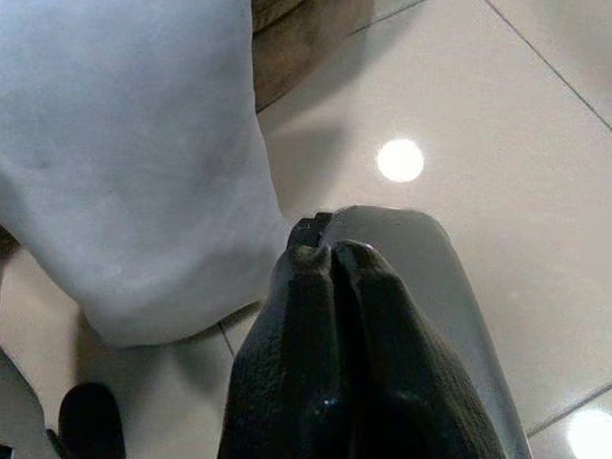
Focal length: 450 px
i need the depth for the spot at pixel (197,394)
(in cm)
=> 54.8 cm
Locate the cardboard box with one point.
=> not in view
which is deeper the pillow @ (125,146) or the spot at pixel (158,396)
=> the spot at pixel (158,396)
